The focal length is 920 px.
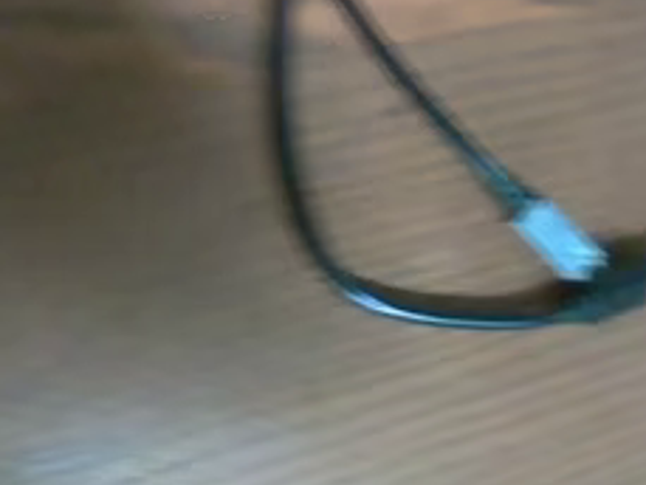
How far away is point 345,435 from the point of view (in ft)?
0.680

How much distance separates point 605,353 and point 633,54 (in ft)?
0.268

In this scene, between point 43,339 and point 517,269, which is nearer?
point 43,339

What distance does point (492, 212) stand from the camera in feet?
0.747

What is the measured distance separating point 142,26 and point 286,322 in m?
0.071

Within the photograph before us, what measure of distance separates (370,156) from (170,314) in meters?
0.060

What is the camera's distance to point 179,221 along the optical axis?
20.2 cm

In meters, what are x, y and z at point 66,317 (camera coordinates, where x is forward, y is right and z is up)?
(0.192, -0.053, -0.016)

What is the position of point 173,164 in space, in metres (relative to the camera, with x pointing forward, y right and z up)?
(0.204, -0.032, 0.016)

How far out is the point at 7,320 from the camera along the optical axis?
7.41 inches

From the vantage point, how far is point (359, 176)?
0.217 m

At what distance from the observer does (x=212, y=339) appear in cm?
20.1

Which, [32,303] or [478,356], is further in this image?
[478,356]

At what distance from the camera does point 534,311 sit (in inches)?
8.96

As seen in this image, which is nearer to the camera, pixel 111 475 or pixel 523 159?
pixel 111 475

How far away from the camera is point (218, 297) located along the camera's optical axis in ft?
0.665

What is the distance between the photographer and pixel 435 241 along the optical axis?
0.222 meters

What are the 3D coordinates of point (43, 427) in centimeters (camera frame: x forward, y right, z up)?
(18.7, -5.7, -3.8)

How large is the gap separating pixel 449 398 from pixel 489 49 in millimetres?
88

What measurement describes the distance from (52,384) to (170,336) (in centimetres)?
2.6

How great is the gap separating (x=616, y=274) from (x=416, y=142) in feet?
0.211
